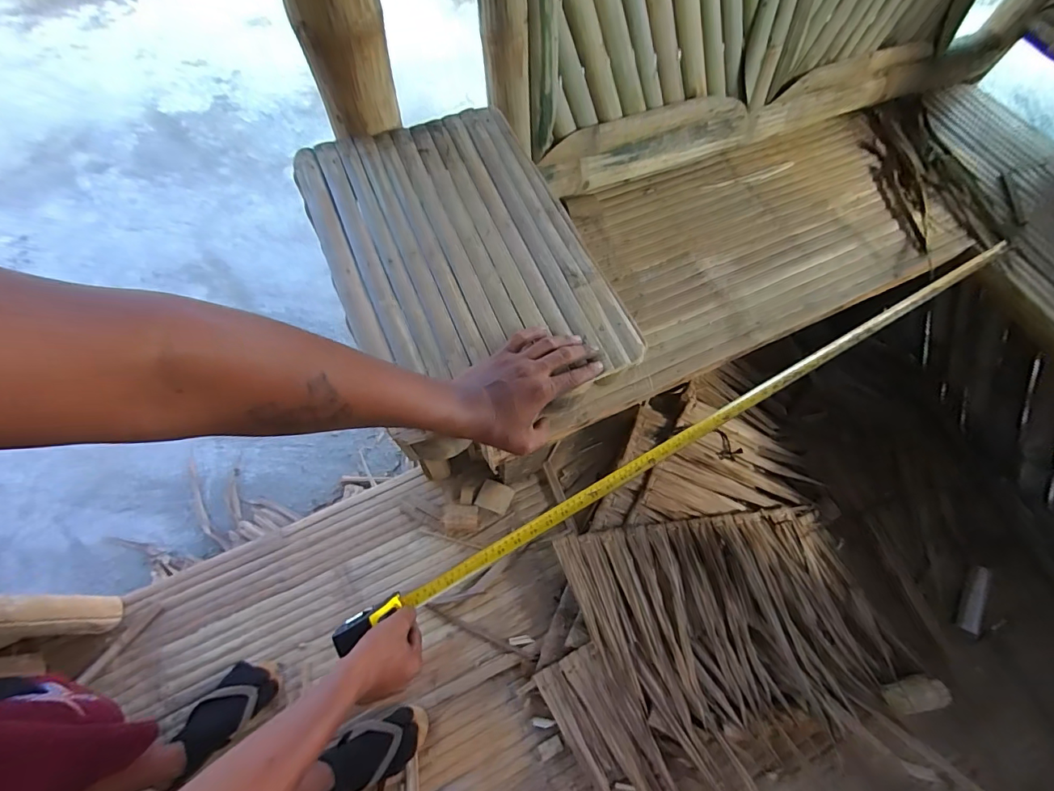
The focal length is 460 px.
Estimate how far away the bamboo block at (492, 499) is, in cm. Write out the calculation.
Edges: (479, 490), (511, 504)
Actual span: about 8.7 cm
Apparent span = sqrt((511 - 479)^2 + (504 - 490)^2) = 35 px
Distance = focal length * actual span / apparent span = 460 * 8.7 / 35 = 114.3 cm
